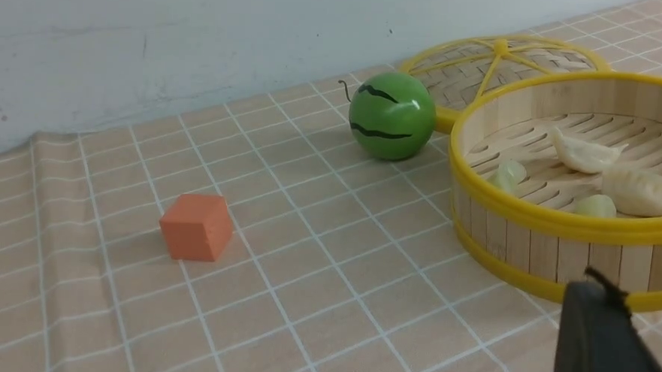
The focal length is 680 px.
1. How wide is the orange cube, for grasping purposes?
5.2cm, roughly.
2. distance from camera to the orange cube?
48.0cm, roughly.
